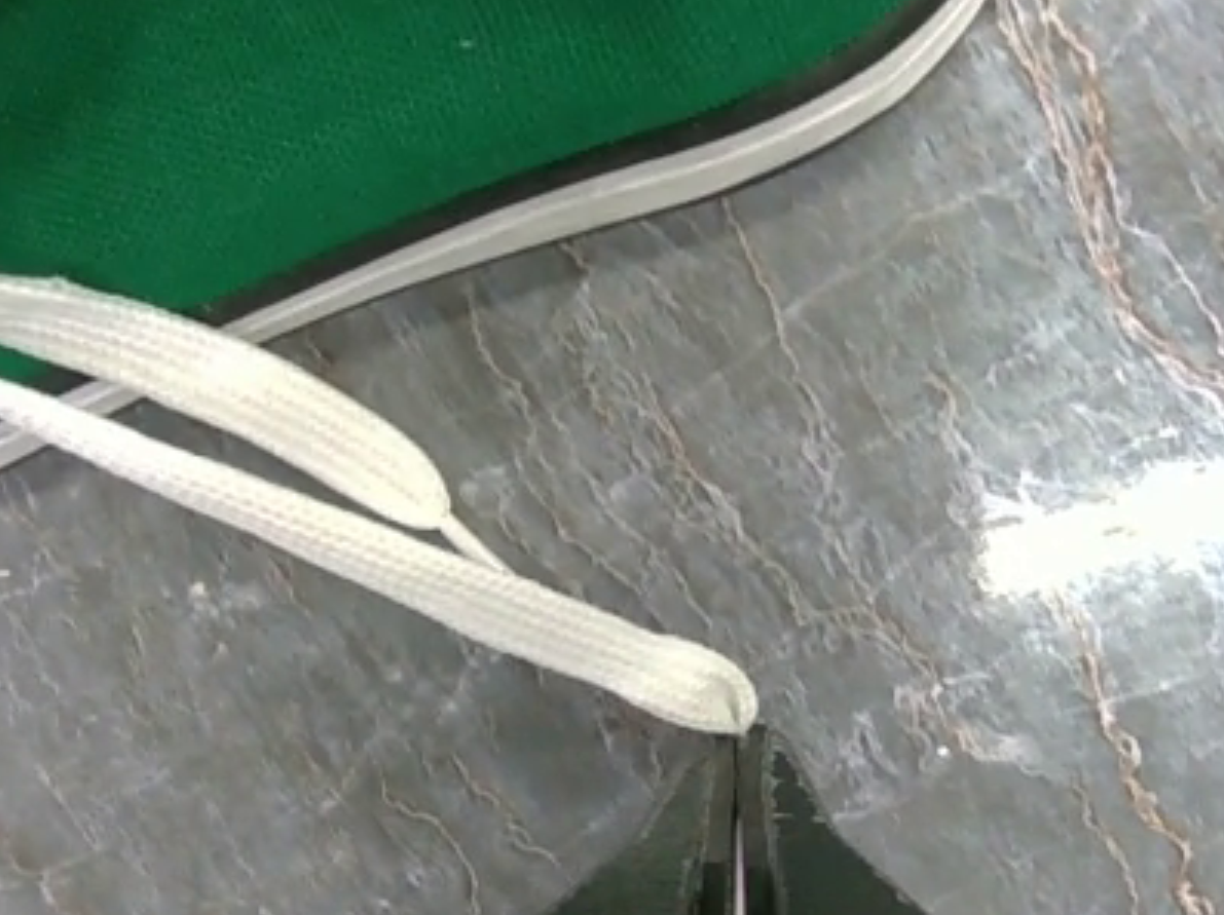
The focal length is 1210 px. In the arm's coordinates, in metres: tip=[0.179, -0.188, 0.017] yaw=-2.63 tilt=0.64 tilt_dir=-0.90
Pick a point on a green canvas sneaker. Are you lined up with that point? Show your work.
Green canvas sneaker: at (75, 109)
Where the gripper would land if lowered straight down: (750, 734)
Offset right in the picture ≈ -0.055 m
Offset up in the picture ≈ 0.071 m
Picture right, in the arm's axes = (cos(yaw), sin(yaw)) = (cos(-2.63), sin(-2.63)) = (-0.872, -0.490)
Picture up, in the arm's axes = (-sin(yaw), cos(yaw)) = (0.490, -0.872)
Move = offset right · picture right + offset up · picture up = -0.055 · (-0.872, -0.490) + 0.071 · (0.490, -0.872) = (0.083, -0.035) m
Goal = tip + move = (0.179, -0.188) + (0.083, -0.035) = (0.262, -0.223) m
Length of the move = √(0.083² + (-0.035)²) = 0.090 m
Lined up (within 0.02 m)? 0.090 ≥ 0.02, so no
